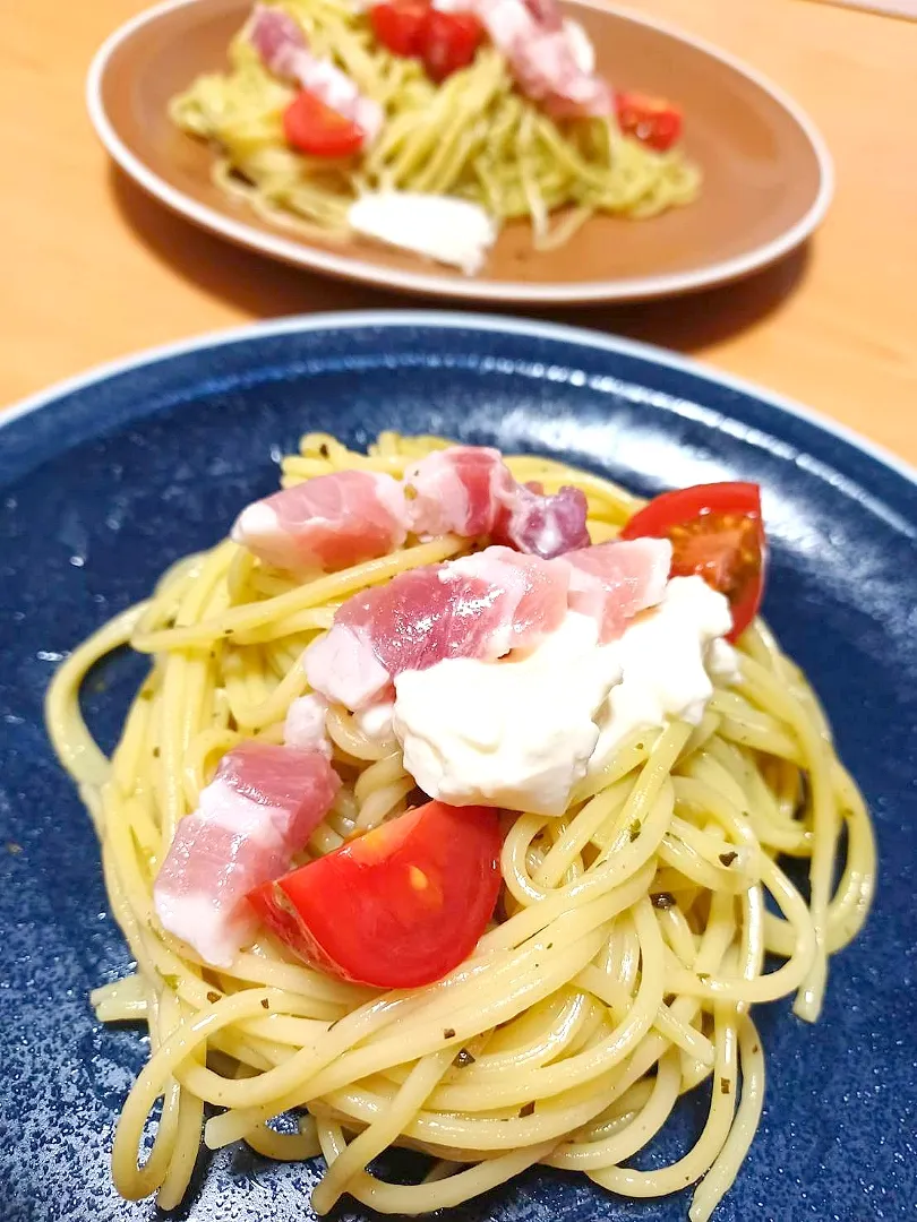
Estimate depth: the mozzarella cheese at (555, 704).
Options: 30.3 inches | 15.6 inches | 8.0 inches | 59.1 inches
8.0 inches
Depth estimate for the prosciutto slice at (480, 612), please.
Options: 1.8 inches | 8.4 inches | 3.9 inches
8.4 inches
From where the camera sits, does the cherry tomato wedge at (393, 897) lie nearer than the point at (82, 452)?
Options: No | Yes
Yes
What's nearer the camera in this picture, the point at (779, 463) or the spaghetti pasta at (562, 941)?
Options: the spaghetti pasta at (562, 941) | the point at (779, 463)
the spaghetti pasta at (562, 941)
Tell me if the point at (403, 838) is beyond 5 inches from the camera.
Options: No | Yes
Yes
Work out how far the point at (363, 713) is from the camera's viewpoint.
Options: 27.5 inches | 8.4 inches | 15.2 inches | 49.6 inches
8.4 inches
How far is the mozzarella cheese at (555, 704) to the spaghetti pasta at (562, 941)?
Options: 0.8 inches | 2.4 inches | 1.4 inches
1.4 inches
